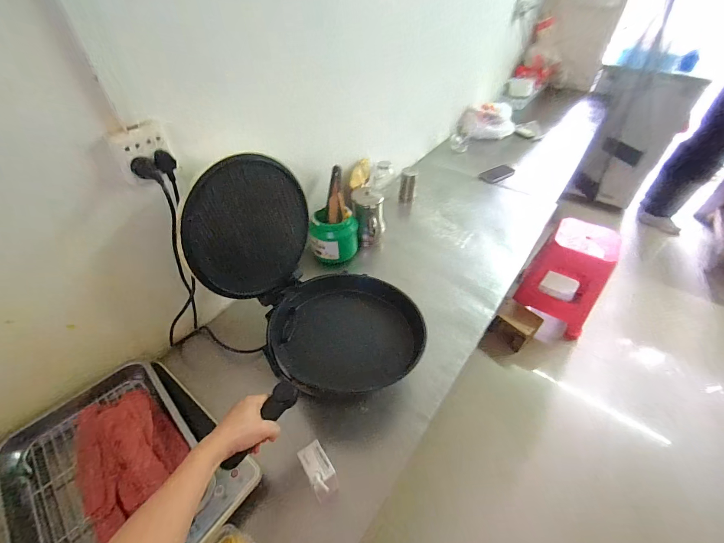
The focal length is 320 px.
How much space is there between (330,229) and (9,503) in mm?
807

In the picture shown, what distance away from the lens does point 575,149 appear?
5.253ft

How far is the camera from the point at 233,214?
2.224ft

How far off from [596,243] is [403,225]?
39.90 inches

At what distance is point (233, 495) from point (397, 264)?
722 mm

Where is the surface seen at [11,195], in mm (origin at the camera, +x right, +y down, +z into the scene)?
(-534, -116, 494)

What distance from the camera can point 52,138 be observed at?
1.723 feet

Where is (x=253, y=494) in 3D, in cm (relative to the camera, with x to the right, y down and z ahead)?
(-19.4, 39.9, 57.9)

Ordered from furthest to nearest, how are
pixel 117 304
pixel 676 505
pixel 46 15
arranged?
pixel 676 505, pixel 117 304, pixel 46 15

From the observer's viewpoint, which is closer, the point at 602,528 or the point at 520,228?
the point at 520,228

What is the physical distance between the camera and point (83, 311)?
25.26 inches

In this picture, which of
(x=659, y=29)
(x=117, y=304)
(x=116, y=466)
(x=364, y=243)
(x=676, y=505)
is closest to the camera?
(x=116, y=466)

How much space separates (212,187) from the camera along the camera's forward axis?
0.624m

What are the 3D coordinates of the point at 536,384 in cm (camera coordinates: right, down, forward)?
(89.5, 57.8, 165.6)

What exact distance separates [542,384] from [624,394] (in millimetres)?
445

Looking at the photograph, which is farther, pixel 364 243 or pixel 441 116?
pixel 441 116

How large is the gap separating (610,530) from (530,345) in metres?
0.841

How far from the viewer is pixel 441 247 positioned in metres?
1.089

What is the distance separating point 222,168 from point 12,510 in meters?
0.650

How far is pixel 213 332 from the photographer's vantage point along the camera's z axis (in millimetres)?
799

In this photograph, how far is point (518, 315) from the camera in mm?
1713

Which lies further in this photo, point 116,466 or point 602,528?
point 602,528

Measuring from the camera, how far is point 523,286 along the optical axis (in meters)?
1.957
